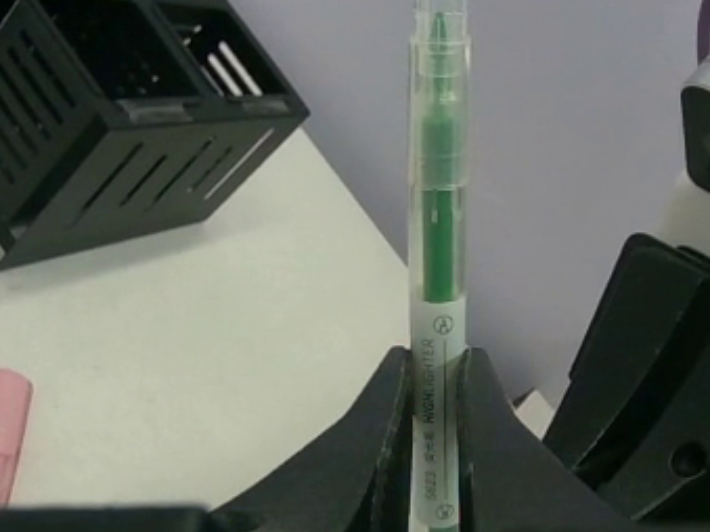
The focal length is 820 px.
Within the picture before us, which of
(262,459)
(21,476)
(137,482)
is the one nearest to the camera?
(262,459)

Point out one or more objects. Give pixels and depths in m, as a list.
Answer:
- thin green highlighter pen [438,185]: 0.118 m

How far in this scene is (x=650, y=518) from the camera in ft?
0.241

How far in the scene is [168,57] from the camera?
506 mm

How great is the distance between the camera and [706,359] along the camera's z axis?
0.635 feet

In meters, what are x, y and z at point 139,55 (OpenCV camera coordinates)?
(-0.128, -0.127, 0.517)

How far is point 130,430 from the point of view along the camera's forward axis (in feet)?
1.594

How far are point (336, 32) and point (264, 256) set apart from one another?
30.4cm

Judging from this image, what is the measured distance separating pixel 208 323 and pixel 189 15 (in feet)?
0.679

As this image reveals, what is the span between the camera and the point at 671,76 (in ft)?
2.317

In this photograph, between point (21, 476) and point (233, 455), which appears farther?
point (233, 455)

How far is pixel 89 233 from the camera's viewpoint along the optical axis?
525mm

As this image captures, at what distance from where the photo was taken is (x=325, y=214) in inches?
30.67

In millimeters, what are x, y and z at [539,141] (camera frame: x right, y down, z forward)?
(179, -121, 777)

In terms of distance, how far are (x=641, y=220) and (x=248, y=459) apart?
0.432 meters

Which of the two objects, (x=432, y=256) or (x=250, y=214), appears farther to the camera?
(x=250, y=214)

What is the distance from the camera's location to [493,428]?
10.2 centimetres

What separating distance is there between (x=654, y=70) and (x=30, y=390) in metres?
0.566
